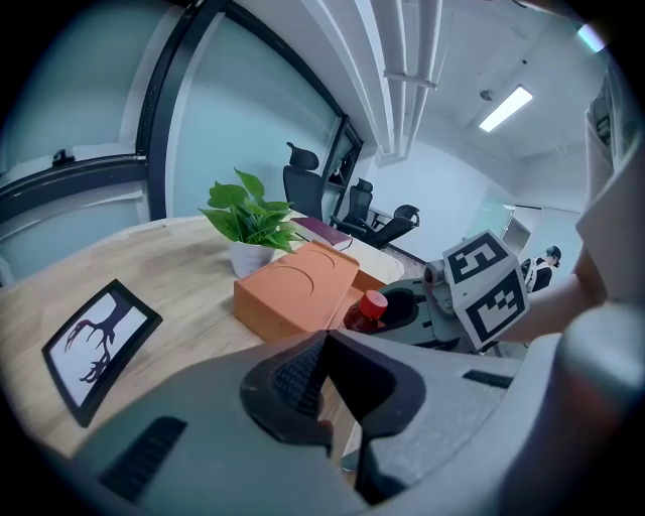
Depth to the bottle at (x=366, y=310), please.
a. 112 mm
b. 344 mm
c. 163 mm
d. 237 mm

c

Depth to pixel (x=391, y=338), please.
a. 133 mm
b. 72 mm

a

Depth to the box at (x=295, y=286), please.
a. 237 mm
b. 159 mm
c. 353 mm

a

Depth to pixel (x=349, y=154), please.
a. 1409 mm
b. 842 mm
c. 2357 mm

c

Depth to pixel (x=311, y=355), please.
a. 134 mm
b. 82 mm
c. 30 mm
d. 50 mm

b

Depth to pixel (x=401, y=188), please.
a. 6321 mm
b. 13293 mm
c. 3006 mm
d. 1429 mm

c

